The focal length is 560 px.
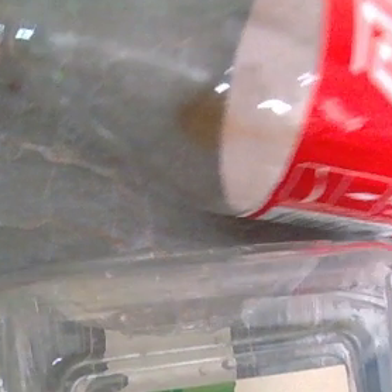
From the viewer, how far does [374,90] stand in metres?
0.106

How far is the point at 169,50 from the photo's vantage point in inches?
4.51

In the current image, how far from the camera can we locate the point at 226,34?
0.112m

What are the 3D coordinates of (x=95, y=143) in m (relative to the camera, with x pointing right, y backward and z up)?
(-0.027, -0.153, 0.014)

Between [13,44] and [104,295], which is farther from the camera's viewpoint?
[13,44]

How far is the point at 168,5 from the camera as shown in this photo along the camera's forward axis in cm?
11.4

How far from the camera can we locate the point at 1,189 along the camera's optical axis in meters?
0.144

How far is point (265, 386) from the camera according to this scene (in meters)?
0.066

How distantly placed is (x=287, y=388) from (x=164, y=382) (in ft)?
0.050

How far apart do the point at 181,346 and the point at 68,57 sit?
2.86 inches

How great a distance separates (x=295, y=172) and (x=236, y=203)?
0.019 meters

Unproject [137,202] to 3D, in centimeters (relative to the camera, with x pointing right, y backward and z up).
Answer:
(-1.6, -15.3, -0.2)

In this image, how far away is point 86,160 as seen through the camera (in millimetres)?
151

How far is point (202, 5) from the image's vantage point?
0.374ft

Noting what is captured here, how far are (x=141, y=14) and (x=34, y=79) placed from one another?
0.026 meters

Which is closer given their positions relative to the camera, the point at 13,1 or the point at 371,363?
the point at 371,363

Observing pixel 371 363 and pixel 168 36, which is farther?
pixel 168 36
